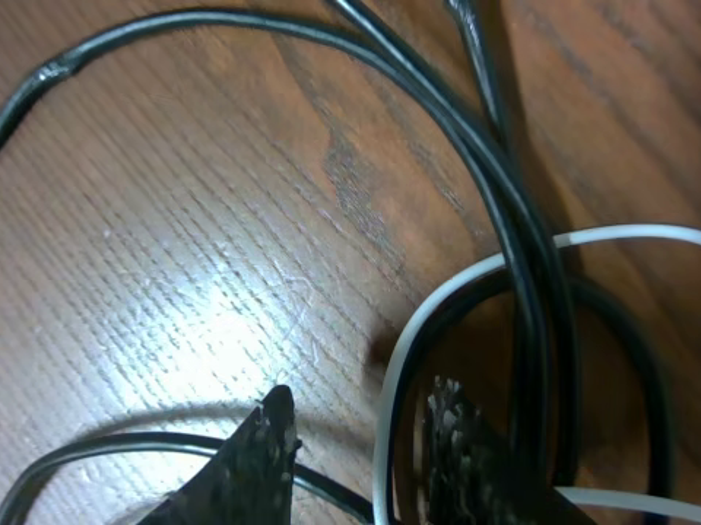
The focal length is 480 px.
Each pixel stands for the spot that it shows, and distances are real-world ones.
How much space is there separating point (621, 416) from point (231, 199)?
10.8 cm

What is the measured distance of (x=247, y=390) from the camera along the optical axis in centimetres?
12.5

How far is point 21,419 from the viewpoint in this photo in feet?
0.459

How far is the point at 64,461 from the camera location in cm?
13.7

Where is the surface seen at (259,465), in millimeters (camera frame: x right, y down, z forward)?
(-14, 31, 72)

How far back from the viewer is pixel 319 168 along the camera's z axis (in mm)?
119

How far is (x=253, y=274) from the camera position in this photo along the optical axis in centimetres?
12.4

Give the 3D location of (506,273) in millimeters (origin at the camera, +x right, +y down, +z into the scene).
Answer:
(36, 3, 110)

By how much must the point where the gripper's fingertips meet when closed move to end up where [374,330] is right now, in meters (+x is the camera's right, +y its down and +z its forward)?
(0.005, -0.017, 0.023)

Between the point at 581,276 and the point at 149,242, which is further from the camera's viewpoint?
the point at 149,242

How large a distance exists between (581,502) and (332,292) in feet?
0.242

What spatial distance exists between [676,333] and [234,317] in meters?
0.106

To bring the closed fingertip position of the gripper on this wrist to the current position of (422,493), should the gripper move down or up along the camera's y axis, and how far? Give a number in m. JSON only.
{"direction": "down", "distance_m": 0.023}

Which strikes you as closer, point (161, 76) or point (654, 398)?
point (654, 398)

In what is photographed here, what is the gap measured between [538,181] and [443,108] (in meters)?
0.028

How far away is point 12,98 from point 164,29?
49mm

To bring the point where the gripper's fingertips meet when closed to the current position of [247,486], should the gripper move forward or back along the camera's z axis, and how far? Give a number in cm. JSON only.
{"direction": "back", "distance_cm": 2.9}

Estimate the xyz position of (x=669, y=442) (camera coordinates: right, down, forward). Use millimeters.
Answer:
(72, 41, 105)

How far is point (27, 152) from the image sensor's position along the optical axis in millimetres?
135

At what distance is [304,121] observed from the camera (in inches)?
4.68

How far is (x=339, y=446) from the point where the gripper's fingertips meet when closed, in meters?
0.030

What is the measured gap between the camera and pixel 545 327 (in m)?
0.104

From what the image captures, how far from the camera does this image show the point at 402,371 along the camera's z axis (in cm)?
11.5

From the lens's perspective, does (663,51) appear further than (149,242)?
No

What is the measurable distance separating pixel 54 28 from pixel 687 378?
185 millimetres
